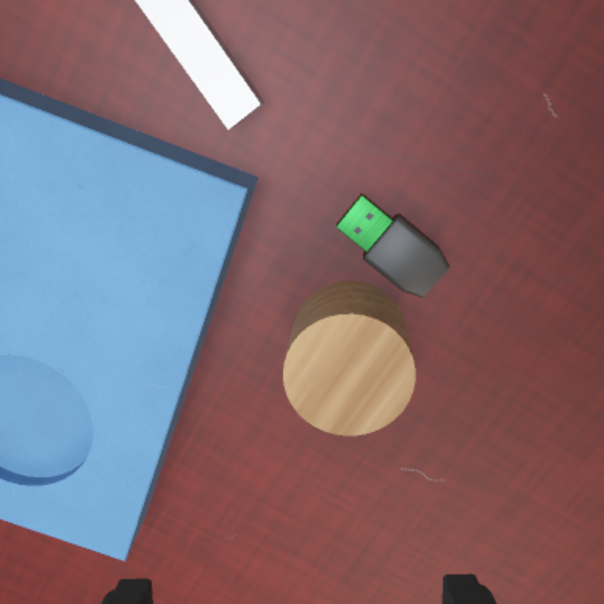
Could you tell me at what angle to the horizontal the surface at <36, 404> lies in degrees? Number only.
0
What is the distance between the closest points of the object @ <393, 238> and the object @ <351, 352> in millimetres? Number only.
5
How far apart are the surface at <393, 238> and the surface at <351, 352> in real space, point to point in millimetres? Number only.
38
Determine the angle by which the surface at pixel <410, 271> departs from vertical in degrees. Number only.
89
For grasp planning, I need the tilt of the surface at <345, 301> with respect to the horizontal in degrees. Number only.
90
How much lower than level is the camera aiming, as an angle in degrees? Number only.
73
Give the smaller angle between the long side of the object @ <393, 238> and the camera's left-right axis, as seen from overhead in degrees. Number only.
38
